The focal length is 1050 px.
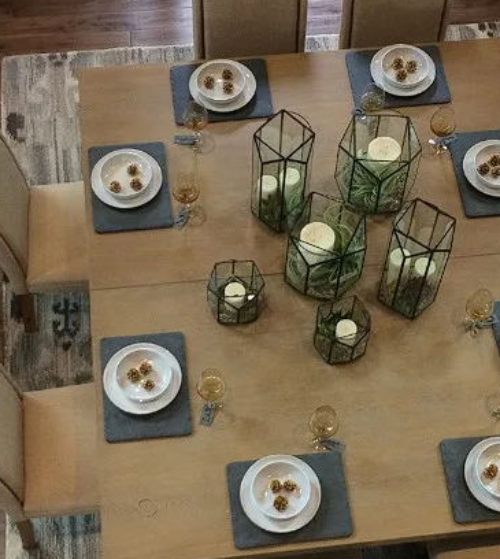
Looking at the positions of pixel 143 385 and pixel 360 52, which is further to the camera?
pixel 360 52

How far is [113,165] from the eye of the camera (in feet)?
10.4

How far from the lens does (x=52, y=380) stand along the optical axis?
3.66 m

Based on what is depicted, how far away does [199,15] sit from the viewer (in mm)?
3452

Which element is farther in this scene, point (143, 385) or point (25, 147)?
point (25, 147)

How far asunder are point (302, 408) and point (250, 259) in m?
0.47

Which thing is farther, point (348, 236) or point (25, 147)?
point (25, 147)

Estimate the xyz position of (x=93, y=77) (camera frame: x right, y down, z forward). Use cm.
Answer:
(-50, -64, 336)

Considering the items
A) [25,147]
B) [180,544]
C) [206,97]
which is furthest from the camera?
[25,147]

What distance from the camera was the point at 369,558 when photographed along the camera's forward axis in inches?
133

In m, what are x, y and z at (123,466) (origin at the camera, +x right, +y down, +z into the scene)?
(-0.32, 0.48, 2.76)

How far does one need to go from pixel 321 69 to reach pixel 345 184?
50cm

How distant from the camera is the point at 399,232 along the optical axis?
110 inches

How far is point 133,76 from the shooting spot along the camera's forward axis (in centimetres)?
336

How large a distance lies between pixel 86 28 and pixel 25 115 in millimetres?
533

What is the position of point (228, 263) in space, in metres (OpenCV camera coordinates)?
(-0.06, -0.05, 2.98)

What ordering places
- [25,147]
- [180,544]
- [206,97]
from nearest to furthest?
1. [180,544]
2. [206,97]
3. [25,147]

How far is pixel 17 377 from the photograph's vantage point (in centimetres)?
367

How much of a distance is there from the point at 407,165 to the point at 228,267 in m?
0.59

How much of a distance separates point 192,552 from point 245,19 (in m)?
1.75

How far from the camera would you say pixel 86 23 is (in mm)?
4503

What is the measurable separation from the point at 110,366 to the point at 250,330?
1.29 ft

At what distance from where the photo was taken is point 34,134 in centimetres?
419
